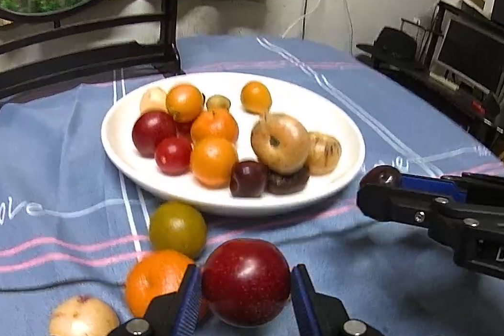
Q1. I need the green citrus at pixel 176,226 at the tan round fruit at pixel 80,319. Do I move it left or right in the picture?
A1. left

Q2. For a robot that picked up the white plate at pixel 318,115, which way would it carry it to reach the tan round fruit at pixel 80,319, left or right in the frame?
A2. left

Q3. Judging by the photo, is the glossy orange fruit at pixel 214,156 more to the left or more to the right than the white plate at pixel 318,115?
A3. left

